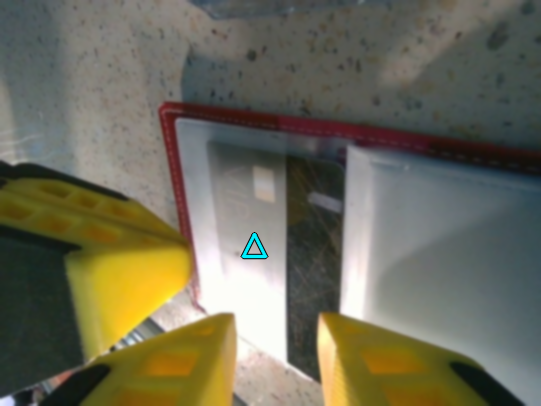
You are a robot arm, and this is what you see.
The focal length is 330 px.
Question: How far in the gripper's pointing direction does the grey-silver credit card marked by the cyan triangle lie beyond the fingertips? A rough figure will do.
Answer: 0.03 metres

